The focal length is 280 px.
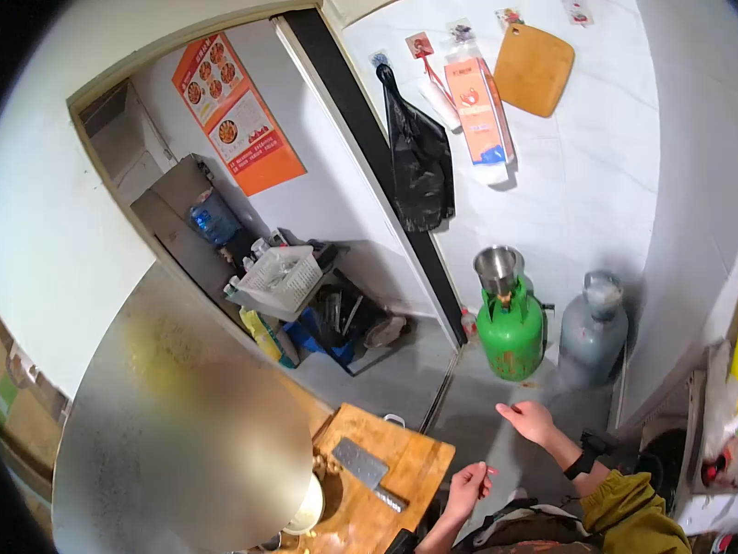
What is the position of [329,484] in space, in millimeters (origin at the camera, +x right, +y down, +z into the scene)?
(-135, 608, 669)

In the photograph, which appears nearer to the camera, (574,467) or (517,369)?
(574,467)

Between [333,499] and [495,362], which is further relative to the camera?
[495,362]

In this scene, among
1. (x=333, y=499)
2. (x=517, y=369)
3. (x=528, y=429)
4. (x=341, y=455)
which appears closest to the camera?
(x=528, y=429)

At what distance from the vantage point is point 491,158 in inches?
29.15

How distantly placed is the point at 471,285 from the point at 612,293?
81.0cm

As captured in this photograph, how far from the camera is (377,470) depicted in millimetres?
651

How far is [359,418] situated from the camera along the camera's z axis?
2.674 feet

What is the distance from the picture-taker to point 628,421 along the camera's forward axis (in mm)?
612

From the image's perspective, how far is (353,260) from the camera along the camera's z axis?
1779mm

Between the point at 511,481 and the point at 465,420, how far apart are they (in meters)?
0.45

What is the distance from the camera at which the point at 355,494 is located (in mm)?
620

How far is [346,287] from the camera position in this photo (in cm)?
204.3

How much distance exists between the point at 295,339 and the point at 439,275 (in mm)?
1437

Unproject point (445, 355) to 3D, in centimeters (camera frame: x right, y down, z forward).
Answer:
(47.4, 49.5, 168.8)

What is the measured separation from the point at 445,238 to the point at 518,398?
913mm

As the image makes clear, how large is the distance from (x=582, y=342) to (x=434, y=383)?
93.7 centimetres

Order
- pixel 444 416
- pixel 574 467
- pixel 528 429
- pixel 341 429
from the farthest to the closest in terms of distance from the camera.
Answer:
1. pixel 444 416
2. pixel 341 429
3. pixel 528 429
4. pixel 574 467

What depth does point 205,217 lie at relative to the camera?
1973 millimetres

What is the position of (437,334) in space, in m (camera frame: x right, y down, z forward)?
(0.448, 0.379, 1.801)

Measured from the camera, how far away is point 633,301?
0.76 metres

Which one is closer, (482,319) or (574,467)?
(574,467)

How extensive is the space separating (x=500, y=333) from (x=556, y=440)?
2.827 ft
